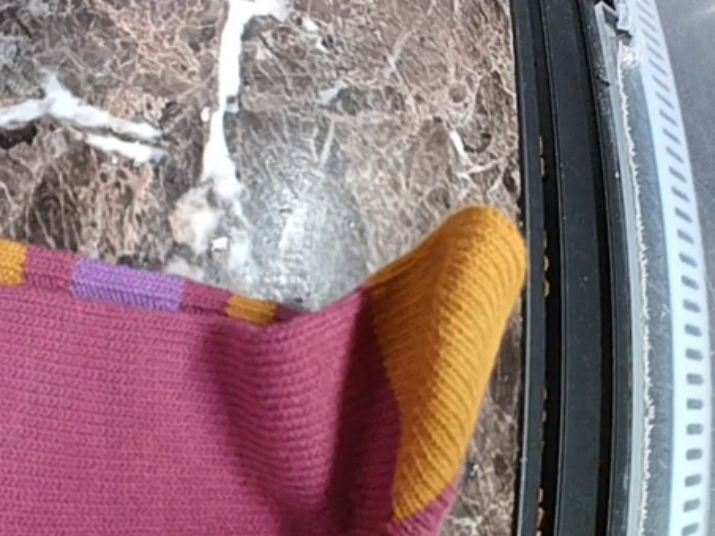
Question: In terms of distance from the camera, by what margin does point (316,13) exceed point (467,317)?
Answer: Roughly 62 mm

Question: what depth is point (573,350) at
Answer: Roughly 166 mm

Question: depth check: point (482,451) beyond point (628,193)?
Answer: No

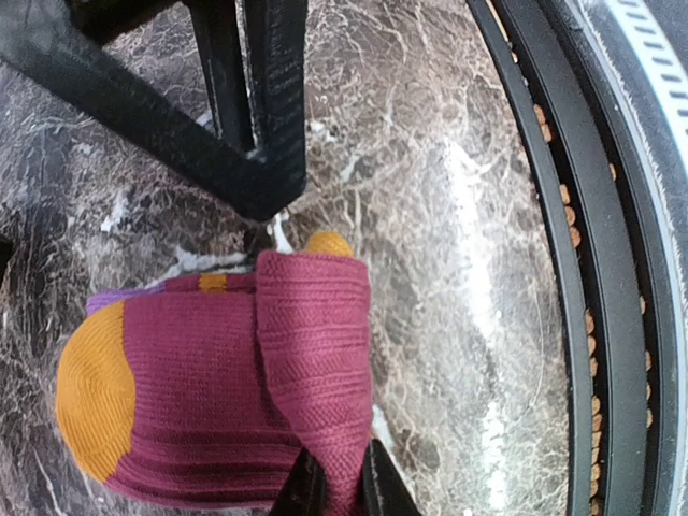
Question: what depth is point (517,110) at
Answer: Roughly 129 mm

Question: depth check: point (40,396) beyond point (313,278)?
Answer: Yes

